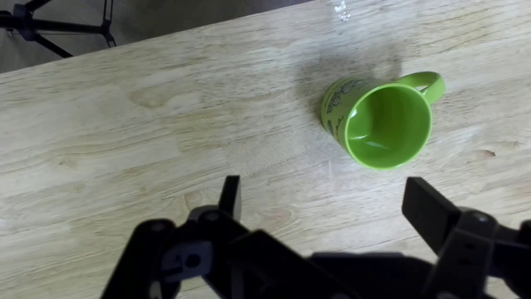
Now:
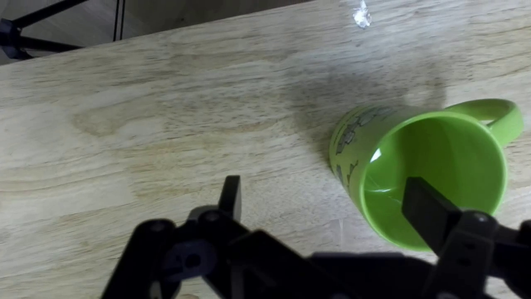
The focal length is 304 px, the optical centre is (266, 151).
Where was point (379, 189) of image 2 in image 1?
[357, 137]
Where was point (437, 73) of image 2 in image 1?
[396, 52]
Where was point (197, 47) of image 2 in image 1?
[223, 39]
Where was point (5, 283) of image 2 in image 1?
[82, 222]
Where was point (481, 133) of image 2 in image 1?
[418, 96]
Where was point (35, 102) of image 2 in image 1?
[101, 84]
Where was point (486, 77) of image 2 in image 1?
[429, 54]
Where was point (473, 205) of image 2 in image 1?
[414, 141]
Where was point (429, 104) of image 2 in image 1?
[390, 75]
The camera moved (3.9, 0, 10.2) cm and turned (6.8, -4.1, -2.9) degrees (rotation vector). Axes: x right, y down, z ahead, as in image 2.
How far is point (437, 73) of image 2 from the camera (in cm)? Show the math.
In image 1: (396, 52)
Lens distortion: small
With the camera's turn undone = (396, 52) rotated by (-6.8, 4.1, 2.9) degrees = (422, 95)
Parallax in y = 95 - 73 = 22 px
Pixels from centre = 95 - 151 = -56 px
Depth = (focal length * move down - pixels from centre * move ahead) / parallax = (304 * 0 - (-56) * 10.2) / 22 = (0 - (-571.2)) / 22 = 571.2 / 22 = 26.0 cm
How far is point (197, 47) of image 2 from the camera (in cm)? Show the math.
In image 1: (223, 39)
Lens distortion: small
With the camera's turn undone = (223, 39) rotated by (-6.8, 4.1, 2.9) degrees = (251, 78)
Parallax in x = 251 - 197 = 54 px
Pixels from centre = 251 - 266 = -15 px
Depth = (focal length * move right - pixels from centre * move ahead) / parallax = (304 * 3.9 - (-15) * 10.2) / 54 = (1185.6 - (-153)) / 54 = 1338.6 / 54 = 24.8 cm
